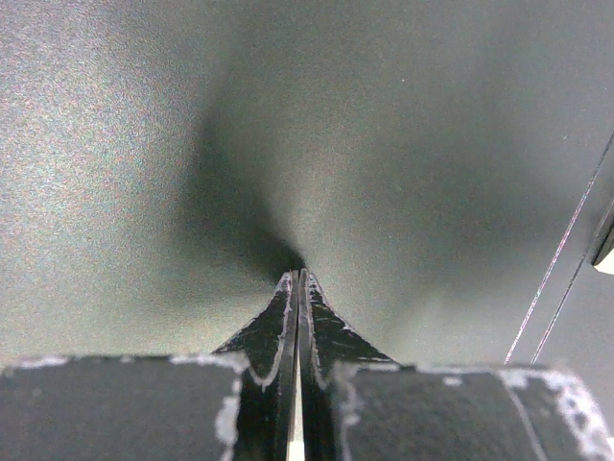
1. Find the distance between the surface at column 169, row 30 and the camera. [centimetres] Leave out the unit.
11.4
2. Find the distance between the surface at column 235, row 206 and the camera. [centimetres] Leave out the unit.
13.6
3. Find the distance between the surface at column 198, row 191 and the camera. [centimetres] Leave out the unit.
13.1
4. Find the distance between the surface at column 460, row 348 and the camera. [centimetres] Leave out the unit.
18.7
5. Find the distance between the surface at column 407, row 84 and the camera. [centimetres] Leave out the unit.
14.0
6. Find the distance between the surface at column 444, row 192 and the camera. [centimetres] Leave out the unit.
15.9
